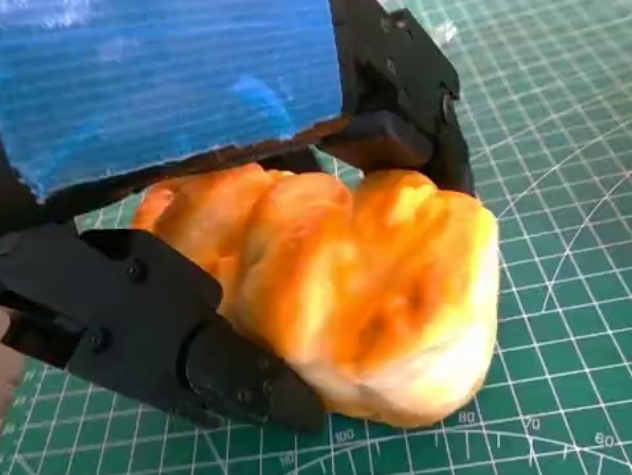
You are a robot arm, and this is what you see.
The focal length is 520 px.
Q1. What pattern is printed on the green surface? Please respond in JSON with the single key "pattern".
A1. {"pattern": "grid of white lines"}

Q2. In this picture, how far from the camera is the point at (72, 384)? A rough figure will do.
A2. Roughly 17 cm

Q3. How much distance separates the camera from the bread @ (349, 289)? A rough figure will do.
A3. Roughly 11 cm

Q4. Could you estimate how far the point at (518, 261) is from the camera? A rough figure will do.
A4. Roughly 16 cm

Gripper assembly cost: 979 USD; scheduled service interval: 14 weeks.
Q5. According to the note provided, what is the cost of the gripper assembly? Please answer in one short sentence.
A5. The gripper assembly costs 979 USD.

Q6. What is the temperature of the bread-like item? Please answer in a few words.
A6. Cannot be determined visually.

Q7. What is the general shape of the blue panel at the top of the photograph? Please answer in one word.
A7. Rectangular

